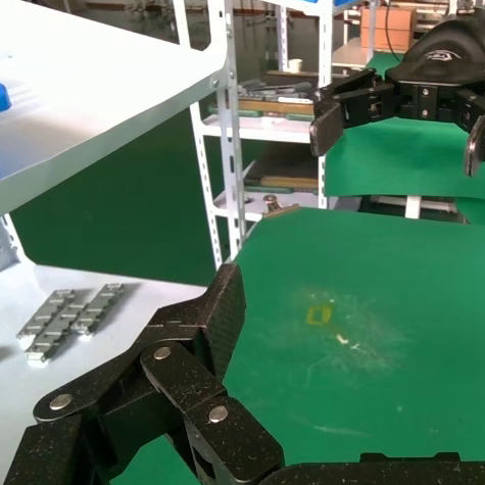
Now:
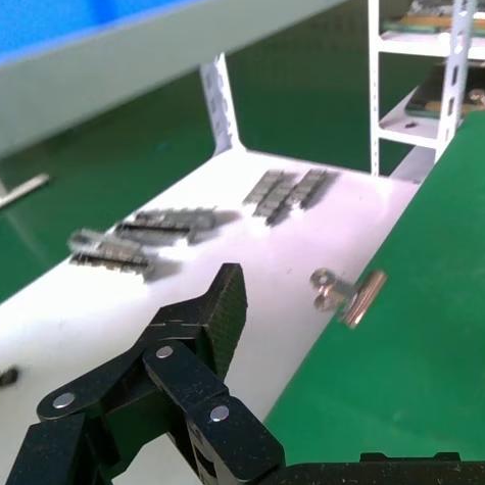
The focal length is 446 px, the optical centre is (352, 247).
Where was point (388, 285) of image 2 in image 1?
hidden
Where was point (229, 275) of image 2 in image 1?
on the gripper
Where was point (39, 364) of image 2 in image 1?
out of view
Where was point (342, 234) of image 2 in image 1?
hidden
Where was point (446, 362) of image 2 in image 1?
out of view
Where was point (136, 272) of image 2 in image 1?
out of view
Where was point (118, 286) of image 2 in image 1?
out of view
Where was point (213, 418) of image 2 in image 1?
on the gripper
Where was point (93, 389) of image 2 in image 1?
on the gripper
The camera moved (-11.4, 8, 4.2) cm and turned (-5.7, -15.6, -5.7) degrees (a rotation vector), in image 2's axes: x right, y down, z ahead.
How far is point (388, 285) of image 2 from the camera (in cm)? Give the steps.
Same point in image 1: hidden, so can't triangulate
Depth: about 37.8 cm
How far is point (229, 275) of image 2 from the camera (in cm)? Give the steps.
Same point in image 1: it moves with the camera, so can't triangulate
Depth: about 14.2 cm
